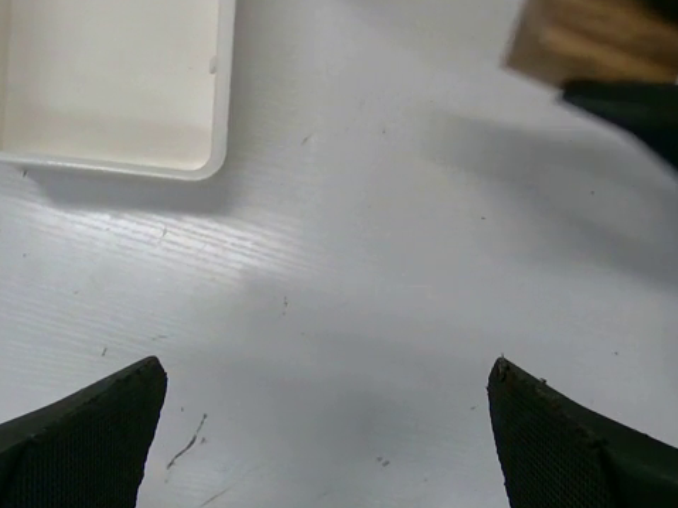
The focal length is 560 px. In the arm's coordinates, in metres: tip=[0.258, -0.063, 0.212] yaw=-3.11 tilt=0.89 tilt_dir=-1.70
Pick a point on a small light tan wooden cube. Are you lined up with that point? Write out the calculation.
Small light tan wooden cube: at (582, 30)
Going straight down, the gripper lands at: (275, 328)
Offset right in the image: about 0.097 m
Offset up in the image: about 0.113 m
Image right, in the arm's axes = (cos(yaw), sin(yaw)) = (cos(-3.11), sin(-3.11)) = (-1.000, -0.032)
Image up, in the arm's axes = (-sin(yaw), cos(yaw)) = (0.032, -1.000)
Move = offset right * image right + offset up * image up = 0.097 * (-1.000, -0.032) + 0.113 * (0.032, -1.000) = (-0.093, -0.116) m
Goal = tip + move = (0.258, -0.063) + (-0.093, -0.116) = (0.165, -0.179) m
Length of the move = sqrt((-0.093)^2 + (-0.116)^2) = 0.149 m
Lined up (within 0.02 m)? 0.149 >= 0.02, so no
